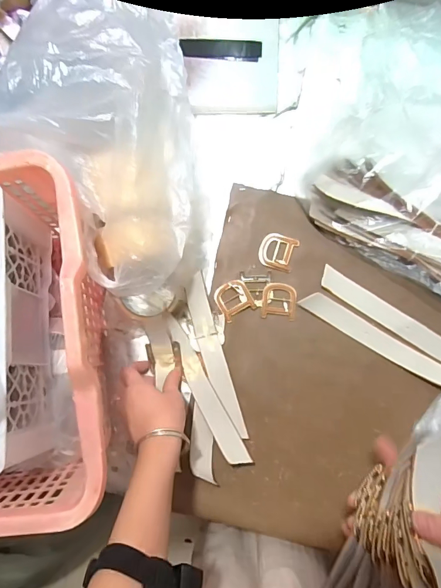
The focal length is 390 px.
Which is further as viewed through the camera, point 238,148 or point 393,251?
point 238,148

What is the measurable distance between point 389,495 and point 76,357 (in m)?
0.31

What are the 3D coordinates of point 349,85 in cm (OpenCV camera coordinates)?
(19.3, -31.3, 59.0)

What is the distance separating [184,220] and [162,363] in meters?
0.20

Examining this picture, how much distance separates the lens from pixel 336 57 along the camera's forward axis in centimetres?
59.7

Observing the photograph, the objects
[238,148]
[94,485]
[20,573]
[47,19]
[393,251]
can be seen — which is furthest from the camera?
[20,573]

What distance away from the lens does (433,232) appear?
51.4 cm

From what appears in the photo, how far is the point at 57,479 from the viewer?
445 millimetres

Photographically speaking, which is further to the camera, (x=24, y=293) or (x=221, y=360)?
(x=221, y=360)

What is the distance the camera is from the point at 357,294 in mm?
542

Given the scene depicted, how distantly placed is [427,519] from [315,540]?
241 millimetres

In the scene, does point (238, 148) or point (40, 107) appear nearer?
point (40, 107)

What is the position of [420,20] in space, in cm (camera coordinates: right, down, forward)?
(25.0, -34.3, 49.4)

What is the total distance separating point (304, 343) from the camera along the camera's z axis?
21.36 inches

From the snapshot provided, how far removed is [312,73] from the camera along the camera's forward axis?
23.52 inches

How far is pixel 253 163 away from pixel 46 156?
0.945ft

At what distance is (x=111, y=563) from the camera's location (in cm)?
33.9

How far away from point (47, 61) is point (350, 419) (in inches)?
21.63

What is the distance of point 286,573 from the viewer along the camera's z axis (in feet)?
1.53

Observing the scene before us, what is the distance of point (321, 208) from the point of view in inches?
21.53

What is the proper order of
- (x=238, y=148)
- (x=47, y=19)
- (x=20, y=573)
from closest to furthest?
(x=47, y=19) < (x=238, y=148) < (x=20, y=573)

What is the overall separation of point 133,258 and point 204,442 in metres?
0.27

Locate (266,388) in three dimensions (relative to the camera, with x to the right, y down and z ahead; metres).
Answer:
(0.063, 0.129, 0.541)
